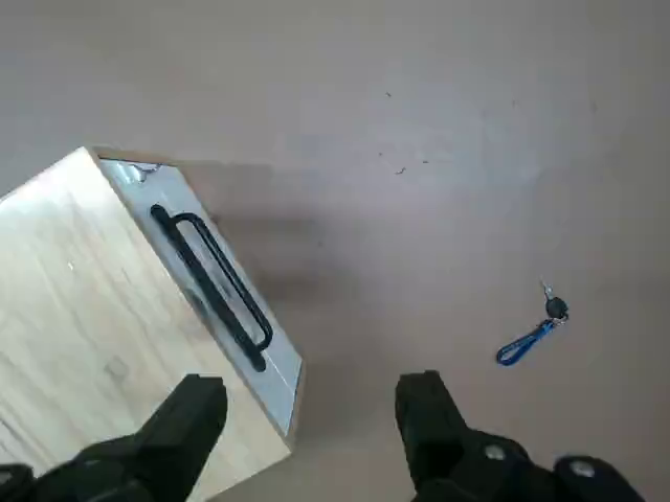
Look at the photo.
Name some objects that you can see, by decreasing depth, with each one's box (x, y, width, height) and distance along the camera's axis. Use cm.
key with blue lanyard: [496, 282, 72, 84], 58.9 cm
wooden box: [0, 149, 304, 351], 36.5 cm

